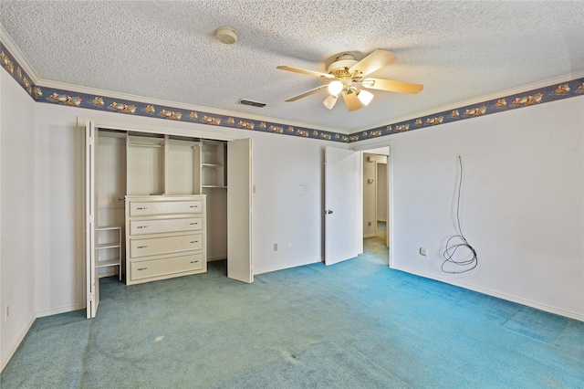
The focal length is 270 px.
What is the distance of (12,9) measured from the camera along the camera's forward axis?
167 centimetres

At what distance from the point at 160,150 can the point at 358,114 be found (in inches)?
126

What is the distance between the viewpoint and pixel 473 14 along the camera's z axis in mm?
1729

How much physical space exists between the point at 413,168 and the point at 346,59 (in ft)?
8.14

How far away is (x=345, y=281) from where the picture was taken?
378cm

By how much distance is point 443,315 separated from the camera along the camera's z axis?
109 inches

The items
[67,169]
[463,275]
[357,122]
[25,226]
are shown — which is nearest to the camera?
[25,226]

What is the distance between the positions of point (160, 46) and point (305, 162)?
2964 millimetres

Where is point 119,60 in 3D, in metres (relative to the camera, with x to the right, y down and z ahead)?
(-1.53, -1.18, 2.36)

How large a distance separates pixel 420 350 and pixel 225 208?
3.78m

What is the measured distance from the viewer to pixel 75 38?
2002 millimetres

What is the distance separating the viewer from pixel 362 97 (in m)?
2.41

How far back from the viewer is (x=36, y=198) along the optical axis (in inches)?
108

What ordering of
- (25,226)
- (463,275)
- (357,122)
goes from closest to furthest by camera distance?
(25,226) → (463,275) → (357,122)

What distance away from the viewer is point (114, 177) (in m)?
4.08

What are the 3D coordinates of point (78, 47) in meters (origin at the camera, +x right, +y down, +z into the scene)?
(-1.70, -1.17, 2.13)

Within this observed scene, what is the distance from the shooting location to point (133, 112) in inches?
131

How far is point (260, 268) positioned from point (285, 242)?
1.96 ft

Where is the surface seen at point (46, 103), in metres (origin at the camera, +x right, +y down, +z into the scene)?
(-2.59, -0.96, 2.82)

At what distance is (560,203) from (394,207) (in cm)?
198

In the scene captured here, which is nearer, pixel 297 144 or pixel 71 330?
pixel 71 330

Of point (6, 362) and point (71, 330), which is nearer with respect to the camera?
point (6, 362)
